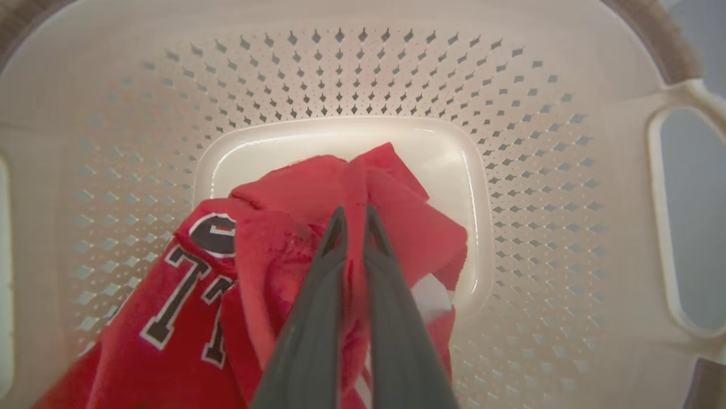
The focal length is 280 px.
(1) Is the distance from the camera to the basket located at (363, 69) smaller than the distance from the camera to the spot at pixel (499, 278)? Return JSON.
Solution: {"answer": true}
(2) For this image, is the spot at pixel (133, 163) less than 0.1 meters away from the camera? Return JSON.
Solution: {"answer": false}
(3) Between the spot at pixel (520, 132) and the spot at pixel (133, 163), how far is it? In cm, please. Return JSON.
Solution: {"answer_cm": 26.4}
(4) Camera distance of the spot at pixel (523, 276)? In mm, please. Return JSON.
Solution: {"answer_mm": 217}
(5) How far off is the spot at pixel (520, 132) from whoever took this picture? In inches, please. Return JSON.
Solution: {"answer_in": 8.1}
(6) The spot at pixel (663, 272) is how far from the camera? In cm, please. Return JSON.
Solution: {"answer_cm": 12.8}
